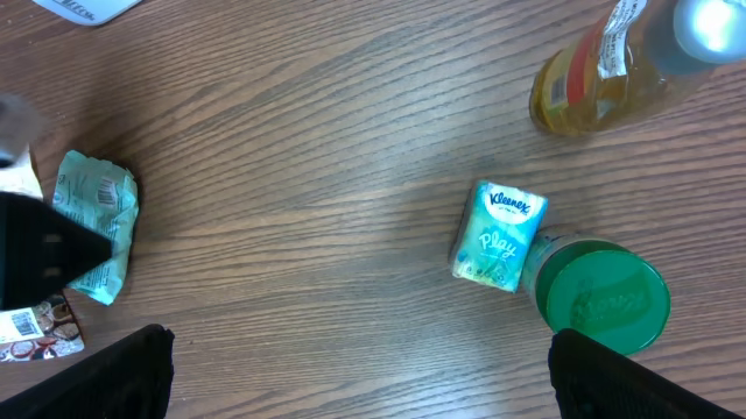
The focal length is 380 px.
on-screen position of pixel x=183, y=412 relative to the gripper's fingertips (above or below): below
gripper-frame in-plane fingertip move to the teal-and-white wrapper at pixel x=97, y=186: left 24.3 cm, down 5.0 cm
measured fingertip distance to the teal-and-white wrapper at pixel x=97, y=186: 34.3 cm
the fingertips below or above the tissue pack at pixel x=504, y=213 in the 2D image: below
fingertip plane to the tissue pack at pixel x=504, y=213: 16.9 cm
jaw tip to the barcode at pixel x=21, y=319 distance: 42.4 cm
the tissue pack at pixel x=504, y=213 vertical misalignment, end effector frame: down 4.3 cm
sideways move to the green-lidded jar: right 12.9 cm
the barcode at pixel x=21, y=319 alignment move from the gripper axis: left 33.0 cm, down 17.2 cm
